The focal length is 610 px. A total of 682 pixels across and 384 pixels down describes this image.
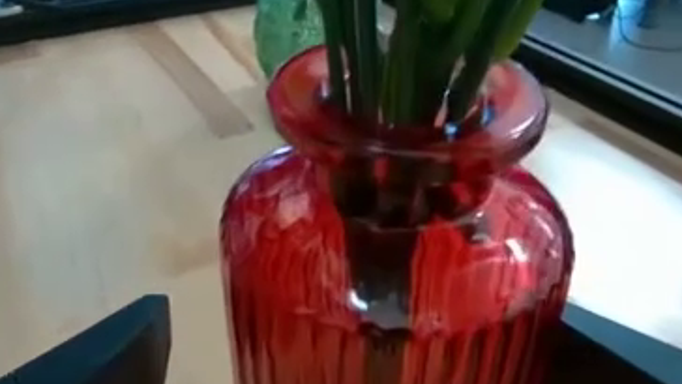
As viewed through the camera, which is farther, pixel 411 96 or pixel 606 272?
pixel 606 272

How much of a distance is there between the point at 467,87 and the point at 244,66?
353 millimetres

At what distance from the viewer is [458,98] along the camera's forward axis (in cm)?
7.5

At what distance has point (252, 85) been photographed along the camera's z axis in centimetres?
38.8

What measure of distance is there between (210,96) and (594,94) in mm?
230

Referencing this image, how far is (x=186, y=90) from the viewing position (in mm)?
379

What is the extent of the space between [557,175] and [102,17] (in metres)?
0.351

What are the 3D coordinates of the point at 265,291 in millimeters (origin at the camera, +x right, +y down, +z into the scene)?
(-10, 13, 81)

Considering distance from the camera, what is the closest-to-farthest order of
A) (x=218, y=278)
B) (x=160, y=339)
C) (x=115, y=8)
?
(x=160, y=339), (x=218, y=278), (x=115, y=8)

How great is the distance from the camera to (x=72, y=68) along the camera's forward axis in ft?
1.327

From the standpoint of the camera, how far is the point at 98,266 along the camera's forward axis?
0.241 m

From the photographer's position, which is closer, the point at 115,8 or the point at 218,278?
the point at 218,278

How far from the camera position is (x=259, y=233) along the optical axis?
84 millimetres

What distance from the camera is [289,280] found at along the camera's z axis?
80 millimetres

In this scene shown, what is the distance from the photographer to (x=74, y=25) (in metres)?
0.451

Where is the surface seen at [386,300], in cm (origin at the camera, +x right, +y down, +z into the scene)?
(0.6, 1.4, 7.8)

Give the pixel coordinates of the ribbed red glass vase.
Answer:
(392, 351)
